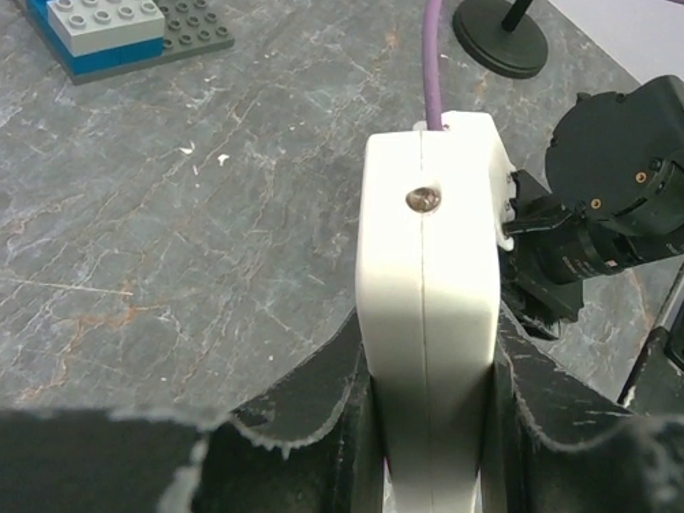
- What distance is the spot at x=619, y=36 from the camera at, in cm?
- 69.5 cm.
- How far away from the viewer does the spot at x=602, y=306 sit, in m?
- 0.493 m.
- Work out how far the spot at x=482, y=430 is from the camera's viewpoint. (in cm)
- 9.1 cm.
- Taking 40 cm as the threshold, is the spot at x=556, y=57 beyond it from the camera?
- Yes.
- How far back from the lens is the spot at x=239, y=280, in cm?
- 41.1 cm.
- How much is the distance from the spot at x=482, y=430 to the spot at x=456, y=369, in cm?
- 1.1 cm.
